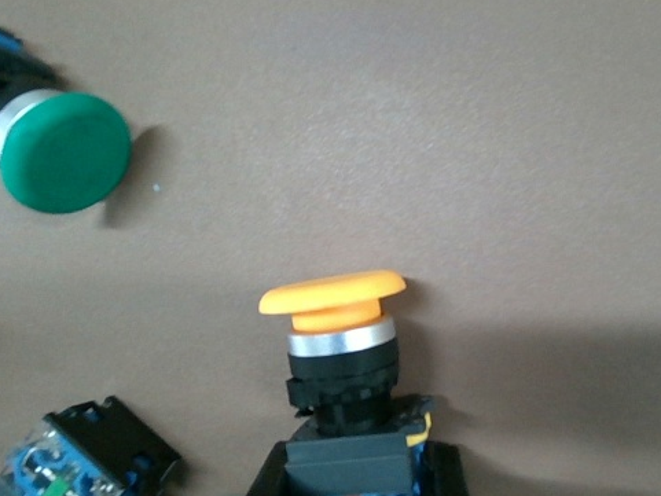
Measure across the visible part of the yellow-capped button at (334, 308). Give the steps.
True size ≈ 1.3 cm
Opposite edges: (329, 278), (338, 329)
Size in the image = √((338 - 329)² + (329 - 278)²) = 52 px
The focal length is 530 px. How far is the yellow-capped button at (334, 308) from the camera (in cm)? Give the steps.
Distance = focal length × true size / size in the image = 530 × 1.3 / 52 = 13.2 cm
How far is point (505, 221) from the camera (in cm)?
15.0
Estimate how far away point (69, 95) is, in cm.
14.6
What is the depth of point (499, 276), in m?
0.15
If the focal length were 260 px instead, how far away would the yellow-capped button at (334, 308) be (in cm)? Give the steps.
Distance = focal length × true size / size in the image = 260 × 1.3 / 52 = 6.5 cm
